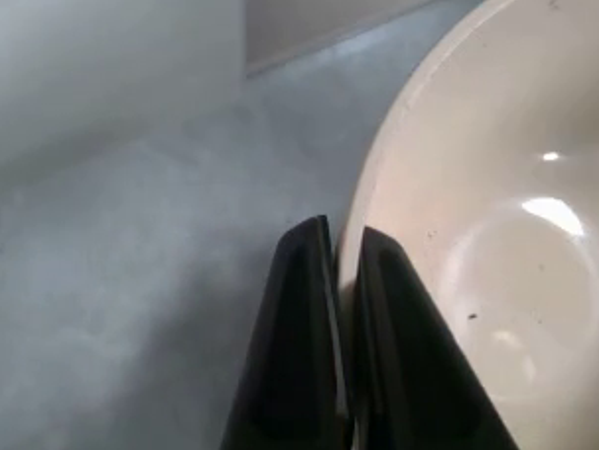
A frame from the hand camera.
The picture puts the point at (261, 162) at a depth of 71.3 centimetres.
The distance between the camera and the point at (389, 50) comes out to 73.9 centimetres.
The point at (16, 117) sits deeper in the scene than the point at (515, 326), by 26.5 centimetres.
